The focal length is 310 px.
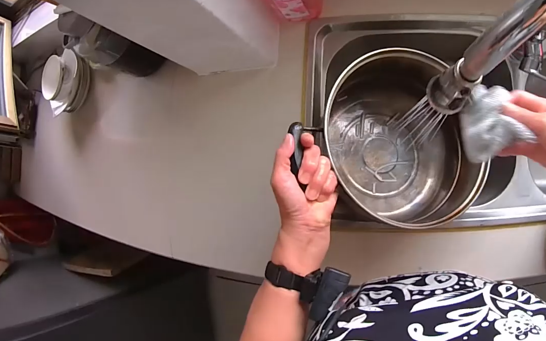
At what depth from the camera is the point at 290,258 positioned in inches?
14.67

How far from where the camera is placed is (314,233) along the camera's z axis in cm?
37.7

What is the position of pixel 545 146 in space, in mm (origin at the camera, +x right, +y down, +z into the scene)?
(292, -15, 246)

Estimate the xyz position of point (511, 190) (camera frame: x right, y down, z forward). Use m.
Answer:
(0.417, 0.052, 0.440)

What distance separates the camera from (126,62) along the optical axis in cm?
61.2

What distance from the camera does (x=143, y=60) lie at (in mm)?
607

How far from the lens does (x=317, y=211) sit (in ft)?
1.233

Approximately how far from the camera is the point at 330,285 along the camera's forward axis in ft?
1.138

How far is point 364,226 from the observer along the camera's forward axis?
65.8 cm

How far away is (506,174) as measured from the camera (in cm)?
47.2

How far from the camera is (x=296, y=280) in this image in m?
0.365

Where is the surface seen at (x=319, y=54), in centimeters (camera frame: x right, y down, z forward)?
(8.3, -22.1, 56.3)
